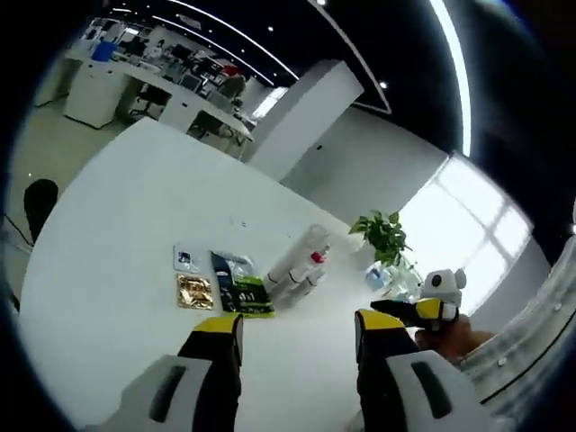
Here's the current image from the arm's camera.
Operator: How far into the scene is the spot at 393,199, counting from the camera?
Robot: about 239.3 centimeters
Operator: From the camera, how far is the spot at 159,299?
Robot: about 21.3 centimeters
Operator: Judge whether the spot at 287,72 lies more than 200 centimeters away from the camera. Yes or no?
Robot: yes
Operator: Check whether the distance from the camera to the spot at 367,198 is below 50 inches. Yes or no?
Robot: no
